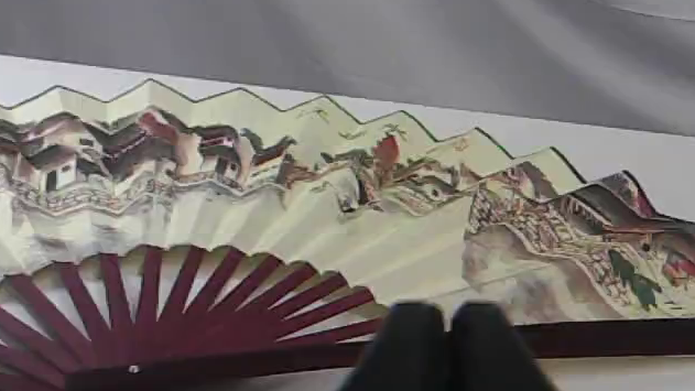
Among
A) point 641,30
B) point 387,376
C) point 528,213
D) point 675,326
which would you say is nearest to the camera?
point 387,376

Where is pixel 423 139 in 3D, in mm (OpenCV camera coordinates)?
(48, -36, 635)

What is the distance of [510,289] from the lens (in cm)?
47.7

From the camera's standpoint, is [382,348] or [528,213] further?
[528,213]

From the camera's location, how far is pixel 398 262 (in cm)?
49.8

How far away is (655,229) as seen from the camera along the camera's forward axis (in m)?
0.53

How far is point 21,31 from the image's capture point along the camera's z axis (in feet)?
4.95

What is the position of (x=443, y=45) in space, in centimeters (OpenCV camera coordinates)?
(14.6, -23.0, 151.9)

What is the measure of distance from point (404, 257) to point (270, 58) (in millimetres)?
1070

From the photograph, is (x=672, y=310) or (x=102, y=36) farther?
(x=102, y=36)

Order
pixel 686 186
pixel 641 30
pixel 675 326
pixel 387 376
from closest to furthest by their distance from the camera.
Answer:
pixel 387 376, pixel 675 326, pixel 686 186, pixel 641 30

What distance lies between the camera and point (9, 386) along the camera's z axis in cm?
42.0

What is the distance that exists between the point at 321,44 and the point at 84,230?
3.403 feet

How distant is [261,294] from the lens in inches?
18.20

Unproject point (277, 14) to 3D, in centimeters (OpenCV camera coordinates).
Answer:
(-10.5, -27.1, 150.3)

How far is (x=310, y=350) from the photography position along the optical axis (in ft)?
1.36

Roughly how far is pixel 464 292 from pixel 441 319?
1.199ft

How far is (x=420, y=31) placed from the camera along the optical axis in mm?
1509

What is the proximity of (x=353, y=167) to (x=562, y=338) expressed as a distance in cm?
18.4

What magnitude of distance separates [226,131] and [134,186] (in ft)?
0.28

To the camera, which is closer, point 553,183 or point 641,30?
point 553,183

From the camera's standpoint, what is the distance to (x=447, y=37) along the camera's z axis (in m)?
1.51

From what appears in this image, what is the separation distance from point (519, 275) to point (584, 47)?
3.579ft
